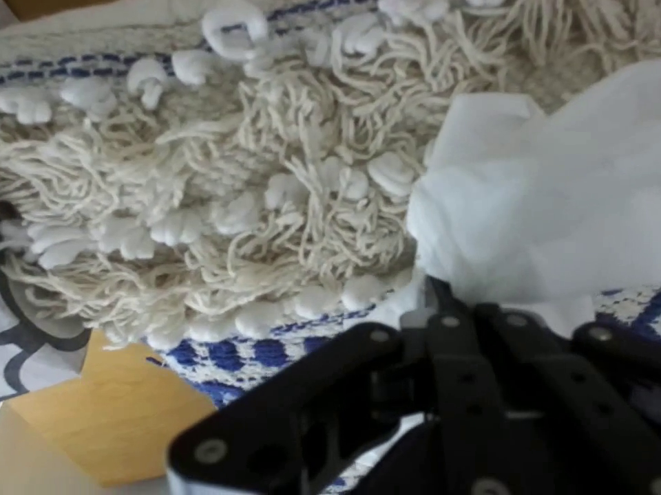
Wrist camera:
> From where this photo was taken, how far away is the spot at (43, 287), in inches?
approx. 7.0 in
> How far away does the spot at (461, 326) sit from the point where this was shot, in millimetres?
approx. 125 mm
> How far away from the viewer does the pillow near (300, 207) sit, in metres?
approx. 0.164 m
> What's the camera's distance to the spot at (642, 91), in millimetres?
approx. 155 mm
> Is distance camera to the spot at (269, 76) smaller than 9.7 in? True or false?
true
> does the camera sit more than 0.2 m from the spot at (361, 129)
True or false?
false
